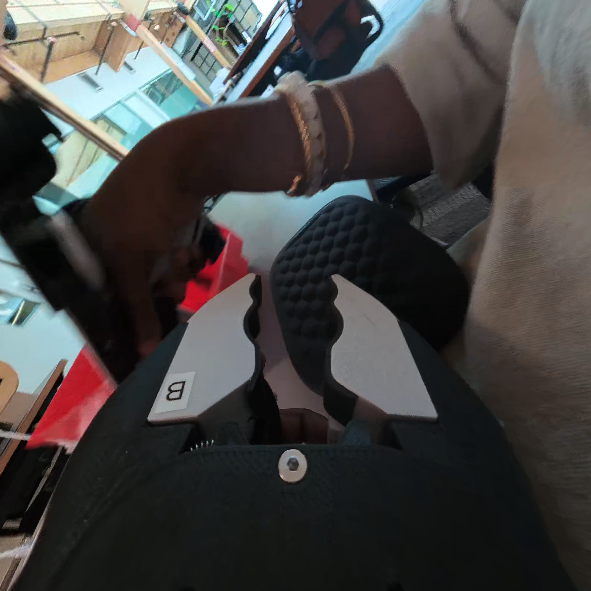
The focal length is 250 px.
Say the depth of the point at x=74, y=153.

4557 mm

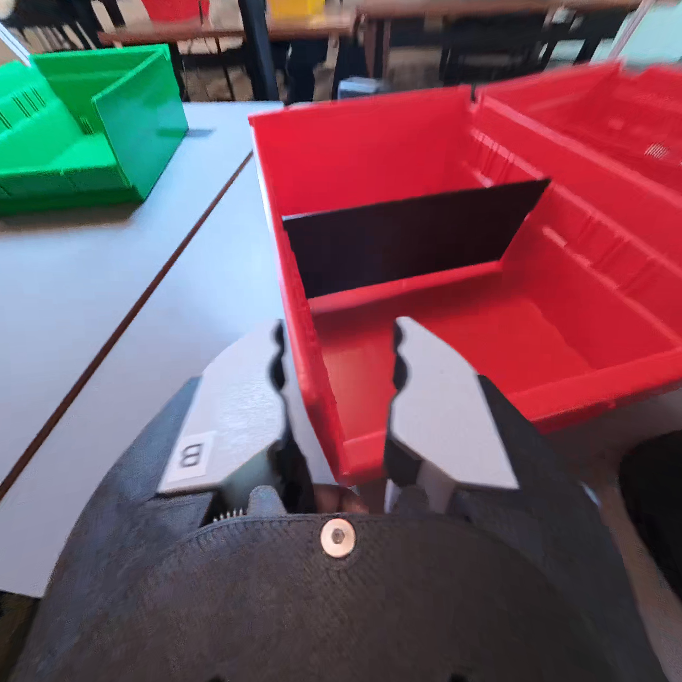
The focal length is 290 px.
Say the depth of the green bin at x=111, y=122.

304 mm

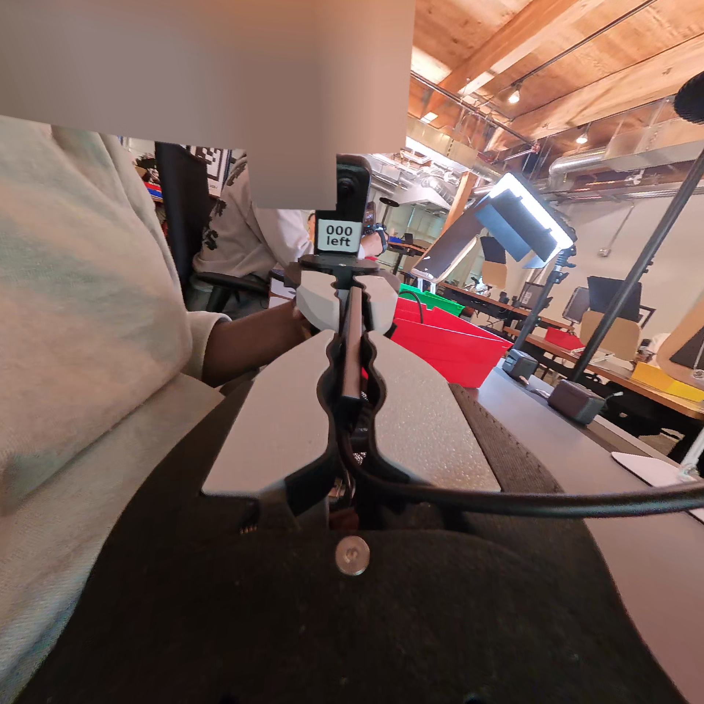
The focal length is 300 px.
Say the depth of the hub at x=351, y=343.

135 mm

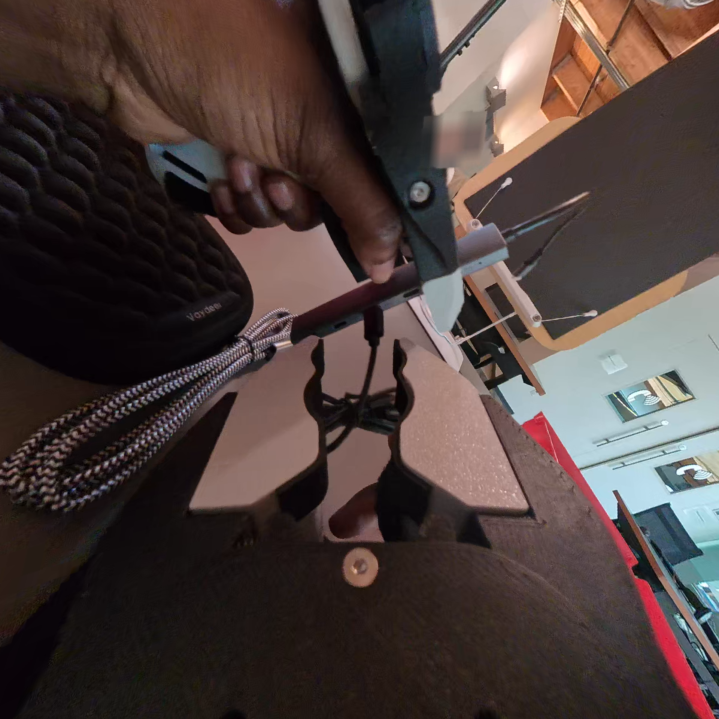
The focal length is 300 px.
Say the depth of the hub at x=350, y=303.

141 mm

